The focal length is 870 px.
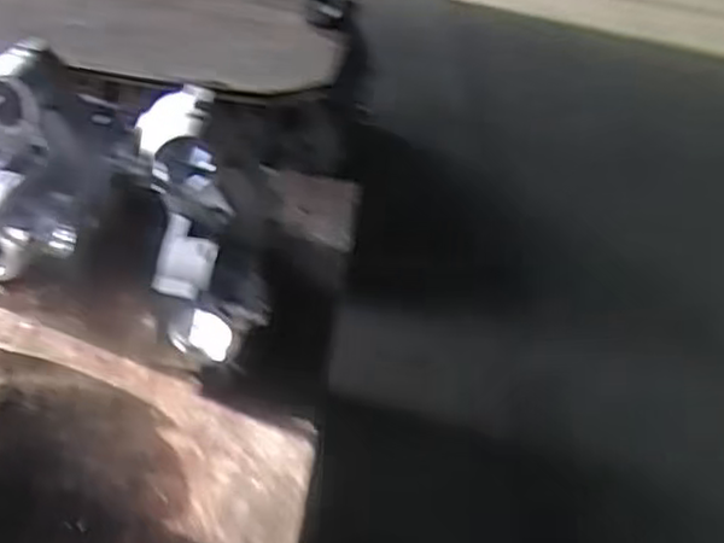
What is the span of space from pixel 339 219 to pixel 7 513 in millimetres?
838

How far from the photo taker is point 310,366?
4.671 ft

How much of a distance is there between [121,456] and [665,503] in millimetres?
1003

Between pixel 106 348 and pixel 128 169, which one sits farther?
pixel 128 169

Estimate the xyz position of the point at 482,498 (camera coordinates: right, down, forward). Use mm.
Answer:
(204, 409, 1674)

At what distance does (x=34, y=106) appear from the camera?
1.295m

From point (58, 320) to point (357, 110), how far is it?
175.7 cm

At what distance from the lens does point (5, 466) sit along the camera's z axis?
3.364 feet

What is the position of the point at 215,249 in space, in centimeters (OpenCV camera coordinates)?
(-20.4, -3.1, 119.0)

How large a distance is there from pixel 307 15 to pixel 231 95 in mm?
589

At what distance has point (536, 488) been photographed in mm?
1695

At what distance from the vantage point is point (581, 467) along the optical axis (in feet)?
5.640

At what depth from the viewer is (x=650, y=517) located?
1.648 metres

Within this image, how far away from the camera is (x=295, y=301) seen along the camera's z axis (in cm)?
144.1

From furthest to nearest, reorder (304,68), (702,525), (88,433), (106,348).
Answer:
(304,68)
(702,525)
(106,348)
(88,433)

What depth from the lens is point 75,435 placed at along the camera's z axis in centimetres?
109.2

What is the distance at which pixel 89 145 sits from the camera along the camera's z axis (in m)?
1.449

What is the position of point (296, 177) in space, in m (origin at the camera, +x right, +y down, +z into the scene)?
(-0.132, -0.182, 1.693)

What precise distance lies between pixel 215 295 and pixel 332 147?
46.20 inches

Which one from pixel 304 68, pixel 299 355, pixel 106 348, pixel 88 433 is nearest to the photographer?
pixel 88 433

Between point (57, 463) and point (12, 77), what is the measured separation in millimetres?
610

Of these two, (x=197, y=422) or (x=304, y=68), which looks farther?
(x=304, y=68)

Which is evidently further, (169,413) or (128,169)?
(128,169)
